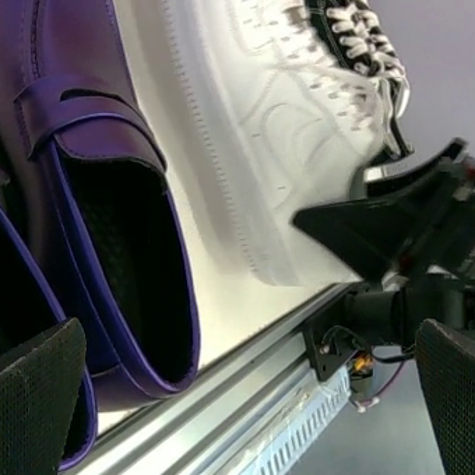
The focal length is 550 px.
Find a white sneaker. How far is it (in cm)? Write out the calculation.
Location: (289, 123)
Edges: (198, 125), (346, 71)
Size in pixels = sqrt((346 - 198)^2 + (125 - 71)^2) = 158 px
Real size ≈ 11.3 cm
Distance = focal length * real size / size in pixels = 550 * 11.3 / 158 = 39.3 cm
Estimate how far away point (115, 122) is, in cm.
26.8
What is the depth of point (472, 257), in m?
0.37
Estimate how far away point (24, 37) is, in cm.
27.7
